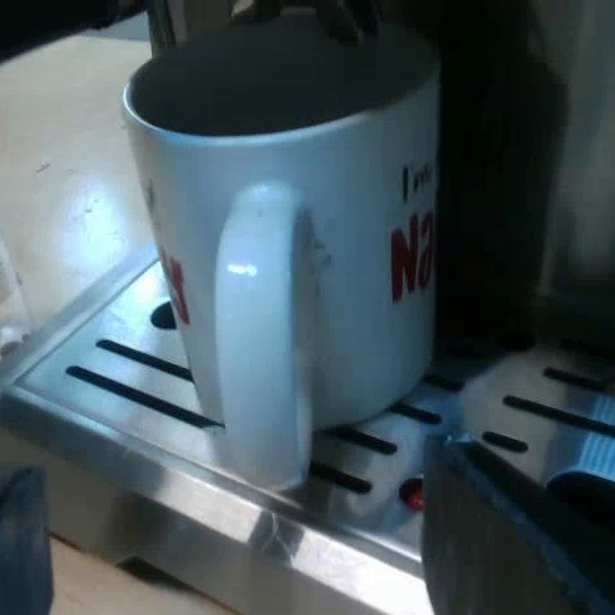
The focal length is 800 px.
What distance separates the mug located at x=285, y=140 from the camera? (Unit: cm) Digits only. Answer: 17.6
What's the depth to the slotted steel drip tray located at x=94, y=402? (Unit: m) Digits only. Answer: 0.260
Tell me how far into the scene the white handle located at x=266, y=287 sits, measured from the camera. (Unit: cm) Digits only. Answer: 16.6
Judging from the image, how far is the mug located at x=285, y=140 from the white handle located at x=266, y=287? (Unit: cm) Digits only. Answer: 3.5
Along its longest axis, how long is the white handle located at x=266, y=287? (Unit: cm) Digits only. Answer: 7.2
